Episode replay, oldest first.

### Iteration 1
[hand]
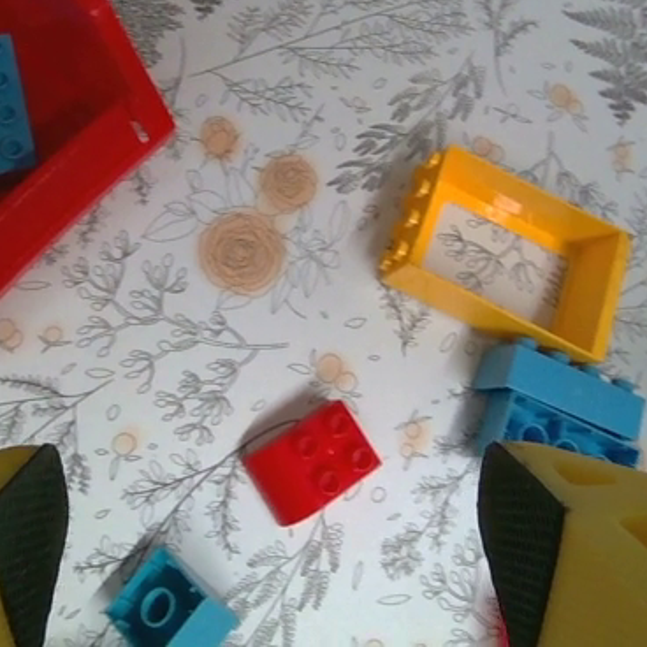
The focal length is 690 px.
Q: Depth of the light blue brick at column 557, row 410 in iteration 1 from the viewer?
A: Approximately 29.2 centimeters.

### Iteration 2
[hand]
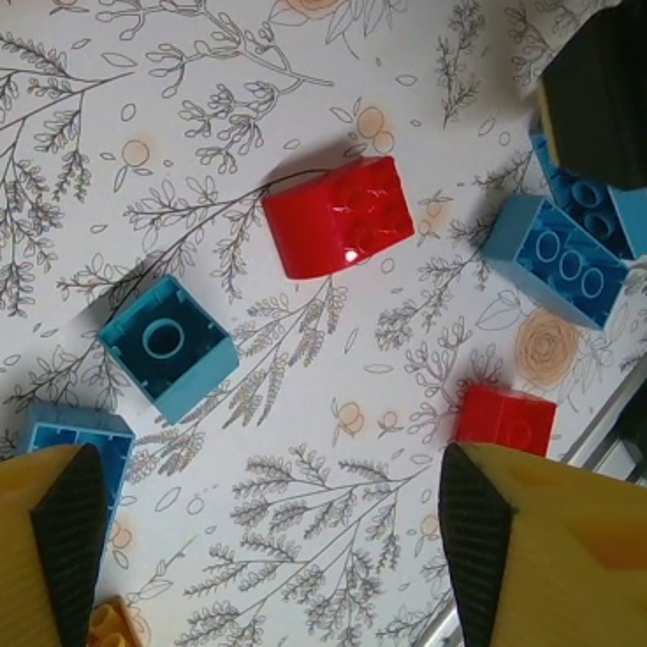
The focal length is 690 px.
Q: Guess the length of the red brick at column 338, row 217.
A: Approximately 5.0 centimeters.
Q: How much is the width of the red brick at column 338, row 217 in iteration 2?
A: Approximately 3.4 centimeters.
